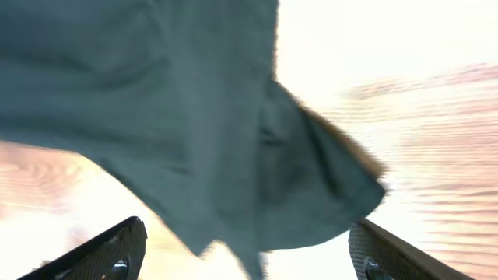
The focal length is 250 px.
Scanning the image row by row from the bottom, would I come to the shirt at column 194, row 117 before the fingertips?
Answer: no
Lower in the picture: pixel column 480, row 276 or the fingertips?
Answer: pixel column 480, row 276
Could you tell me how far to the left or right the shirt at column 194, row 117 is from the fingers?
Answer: left by 2.1 inches
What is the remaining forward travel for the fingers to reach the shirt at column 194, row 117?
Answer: 6.6 inches
